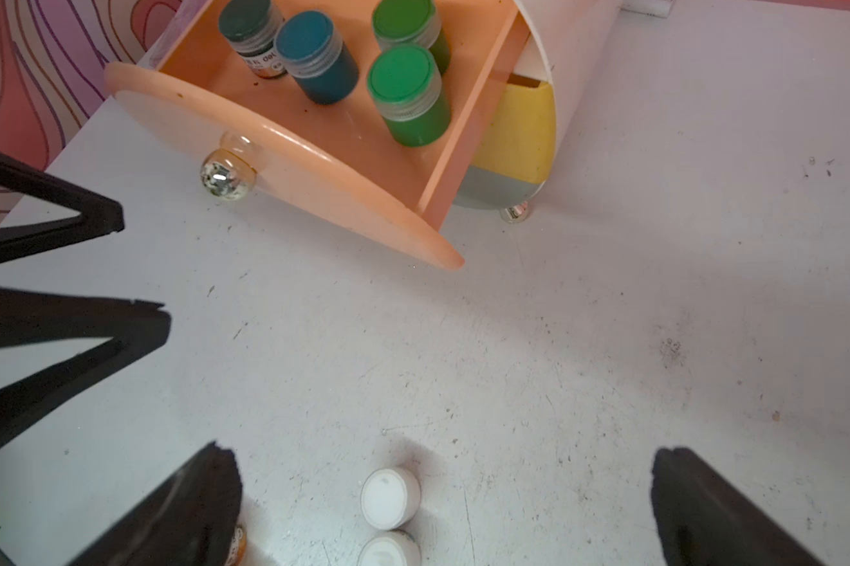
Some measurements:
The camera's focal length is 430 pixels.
Looking through the camera, the green paint can seen at column 403, row 76 is about 0.204 m away.
Lining the jaws up with the green paint can seen at column 403, row 76 requires a translation of 0.025 m left and 0.056 m up.
